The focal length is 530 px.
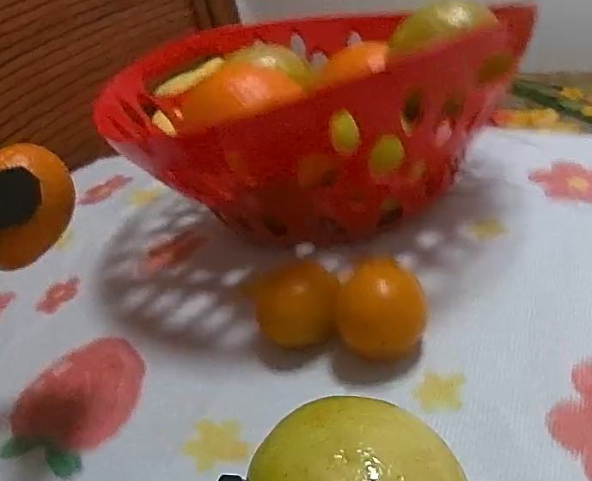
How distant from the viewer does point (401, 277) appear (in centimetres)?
18.6

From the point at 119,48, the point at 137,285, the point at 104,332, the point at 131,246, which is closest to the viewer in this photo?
the point at 104,332

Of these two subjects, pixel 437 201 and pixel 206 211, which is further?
pixel 206 211

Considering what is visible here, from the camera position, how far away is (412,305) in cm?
18.0

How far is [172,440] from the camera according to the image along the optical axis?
18.7cm

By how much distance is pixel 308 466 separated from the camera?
9.1 cm

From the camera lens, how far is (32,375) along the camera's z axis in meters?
0.25

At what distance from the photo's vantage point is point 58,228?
0.577 feet

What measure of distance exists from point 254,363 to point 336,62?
0.18 m

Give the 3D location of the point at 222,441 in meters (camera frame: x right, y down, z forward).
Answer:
(-0.027, 0.071, 0.180)

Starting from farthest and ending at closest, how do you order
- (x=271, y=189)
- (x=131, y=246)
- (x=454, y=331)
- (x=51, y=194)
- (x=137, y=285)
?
(x=131, y=246) > (x=137, y=285) > (x=271, y=189) > (x=454, y=331) > (x=51, y=194)

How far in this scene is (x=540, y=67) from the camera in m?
1.87

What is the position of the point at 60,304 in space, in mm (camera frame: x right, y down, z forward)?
(-146, 33, 304)

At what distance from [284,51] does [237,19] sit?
2.17 metres

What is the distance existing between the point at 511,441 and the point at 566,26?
80.90 inches

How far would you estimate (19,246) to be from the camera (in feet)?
0.54

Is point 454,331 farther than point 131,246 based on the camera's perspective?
No

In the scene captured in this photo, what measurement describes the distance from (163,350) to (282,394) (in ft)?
0.23

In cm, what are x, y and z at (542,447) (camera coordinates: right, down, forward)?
(7.6, 6.2, 14.1)

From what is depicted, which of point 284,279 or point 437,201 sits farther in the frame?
point 437,201

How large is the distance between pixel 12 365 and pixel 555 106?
3.822ft

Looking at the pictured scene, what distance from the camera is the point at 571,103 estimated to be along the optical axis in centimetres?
107.6

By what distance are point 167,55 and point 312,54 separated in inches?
4.11
